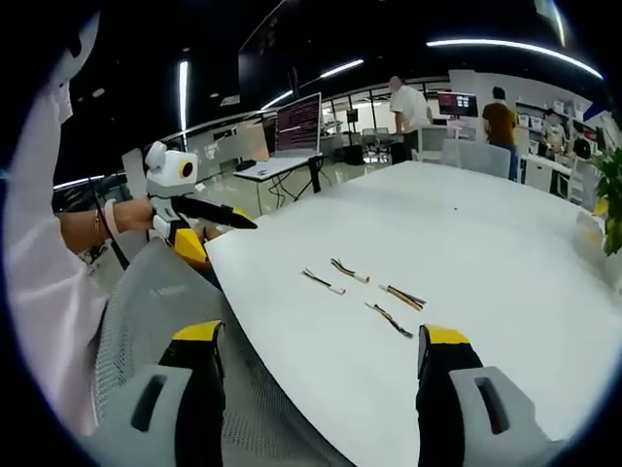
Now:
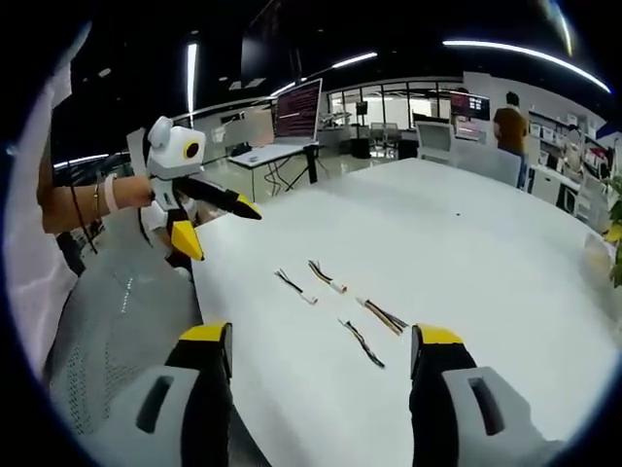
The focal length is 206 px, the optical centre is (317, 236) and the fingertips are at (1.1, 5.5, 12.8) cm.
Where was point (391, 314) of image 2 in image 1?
[411, 295]
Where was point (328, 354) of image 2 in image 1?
[363, 333]
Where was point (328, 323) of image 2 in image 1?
[357, 308]
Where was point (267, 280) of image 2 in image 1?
[295, 279]
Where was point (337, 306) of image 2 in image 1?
[363, 294]
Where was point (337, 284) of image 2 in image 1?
[361, 276]
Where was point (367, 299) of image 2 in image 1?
[389, 285]
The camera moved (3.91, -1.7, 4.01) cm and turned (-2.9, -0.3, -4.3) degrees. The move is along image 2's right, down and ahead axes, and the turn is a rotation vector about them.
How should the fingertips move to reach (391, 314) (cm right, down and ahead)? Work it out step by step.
Same point in image 1: (411, 295)
Lens distortion: small
With the camera's turn undone = (411, 295) rotated by (2.9, 0.3, 4.3) degrees = (407, 291)
Parallax in y = 291 - 314 = -23 px
Pixels from centre = 291 - 236 = 55 px
Depth = (focal length * move down - pixels from centre * move ahead) / parallax = (206 * (-1.7) - 55 * 4.01) / (-23) = (-350.2 - 220.55) / (-23) = -570.75 / (-23) = 24.8 cm
Right of the camera ≈ 9.9 cm
Down from the camera ≈ 10.5 cm
Offset = (right, down, depth) - fingertips = (9.9, 10.5, 24.8) - (1.1, 5.5, 12.8) = (8.8, 5.0, 12.0) cm
Would closing now pinch that exact spot? no
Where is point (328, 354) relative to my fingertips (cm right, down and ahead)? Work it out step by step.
Same point in image 1: (363, 333)
Lens distortion: too large to triangulate
Depth ≈ 20.7 cm
Right of the camera ≈ 1.3 cm
Down from the camera ≈ 13.5 cm
Offset = (right, down, depth) - fingertips = (1.3, 13.5, 20.7) - (1.1, 5.5, 12.8) = (0.2, 8.0, 7.9) cm
Would closing now pinch that exact spot? no
